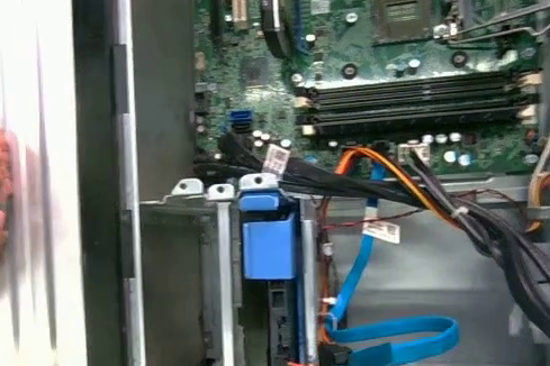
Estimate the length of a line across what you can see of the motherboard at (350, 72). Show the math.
Real size ≈ 24.1 cm
Opposite edges: (196, 72), (538, 72)
Size in pixels = 538 - 196 = 342 px
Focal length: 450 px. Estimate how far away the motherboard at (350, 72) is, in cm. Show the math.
Depth = focal length × real size / size in pixels = 450 × 24.1 / 342 = 31.7 cm
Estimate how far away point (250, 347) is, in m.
0.211
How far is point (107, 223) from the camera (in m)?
0.203
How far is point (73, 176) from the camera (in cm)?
40.6
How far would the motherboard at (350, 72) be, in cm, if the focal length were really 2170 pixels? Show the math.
Depth = focal length × real size / size in pixels = 2170 × 24.1 / 342 = 152.9 cm
